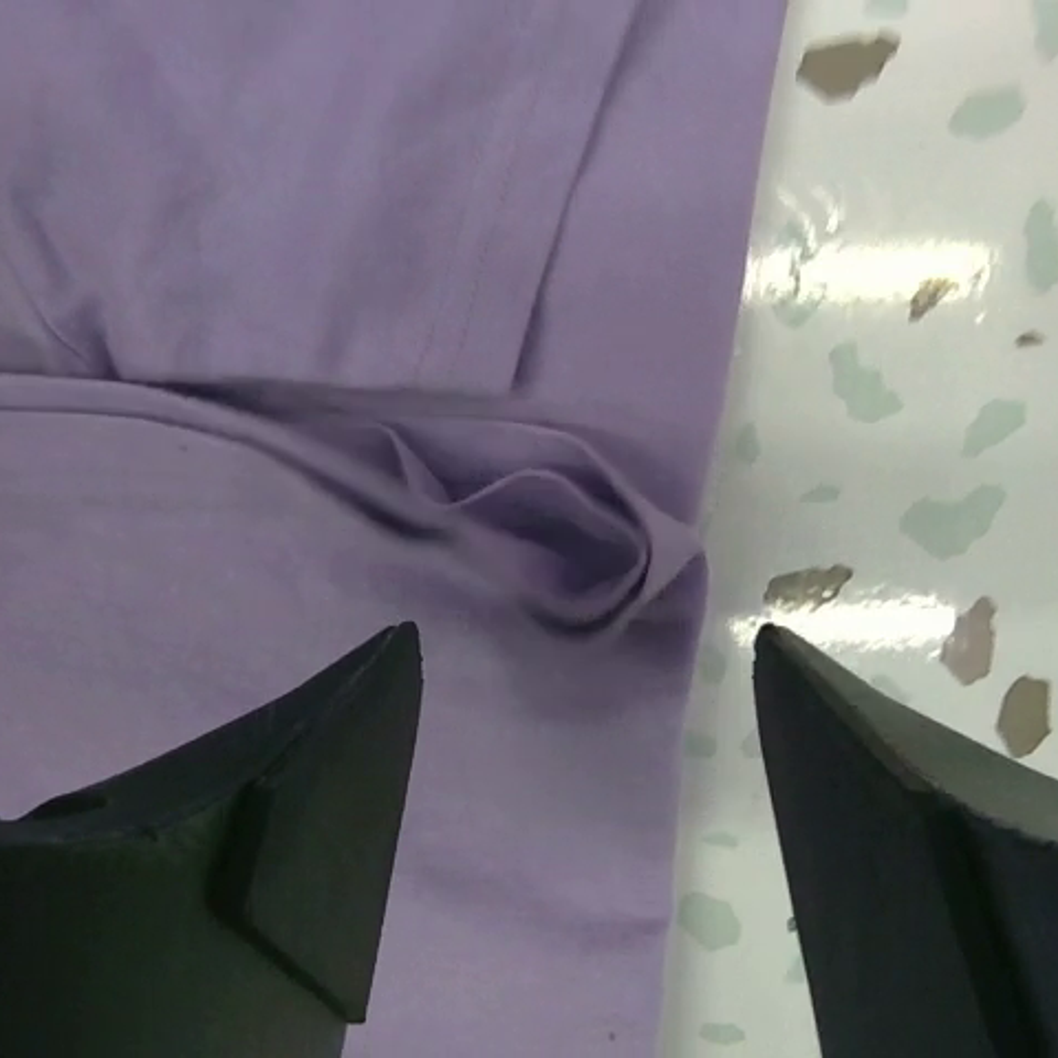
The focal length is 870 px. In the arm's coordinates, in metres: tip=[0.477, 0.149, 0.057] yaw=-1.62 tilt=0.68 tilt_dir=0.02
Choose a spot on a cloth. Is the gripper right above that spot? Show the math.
Cloth: at (303, 320)
Spot straight below the gripper: (596, 588)
Error right in the image ≈ -0.063 m
Error up in the image ≈ 0.057 m
Image right, in the arm's axes = (cos(yaw), sin(yaw)) = (cos(-1.62), sin(-1.62)) = (-0.049, -0.999)
Image up, in the arm's axes = (-sin(yaw), cos(yaw)) = (0.999, -0.049)
Move = error right × image right + error up × image up = -0.063 × (-0.049, -0.999) + 0.057 × (0.999, -0.049) = (0.060, 0.060) m
New position = tip + move = (0.477, 0.149) + (0.060, 0.060) = (0.537, 0.209) m
Distance to move = √(0.060² + 0.060²) = 0.085 m
Lined up (within 0.02 m)? 0.085 ≥ 0.02, so no
